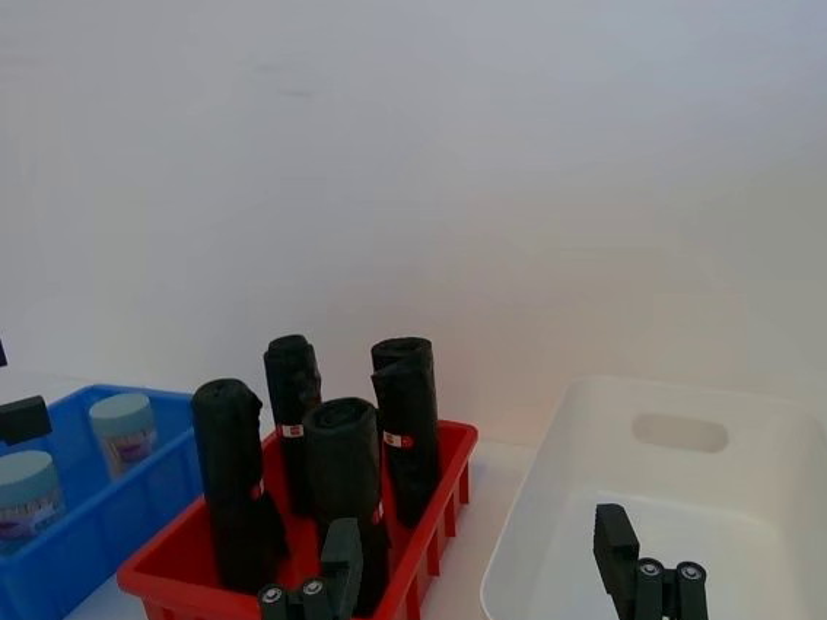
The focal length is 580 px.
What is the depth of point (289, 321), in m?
0.644
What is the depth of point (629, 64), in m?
0.460
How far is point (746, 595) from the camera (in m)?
0.408
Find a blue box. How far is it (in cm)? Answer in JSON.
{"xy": [53, 572], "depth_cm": 38.9}
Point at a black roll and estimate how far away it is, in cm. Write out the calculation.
Pixel: (248, 533)
Edges: (204, 492), (261, 482)
Span in pixels = √((261 - 204)² + (492 - 482)²) = 58 px
Actual span ≈ 3.7 cm
Distance from the camera = focal length × actual span / span in pixels = 580 × 3.7 / 58 = 37.0 cm
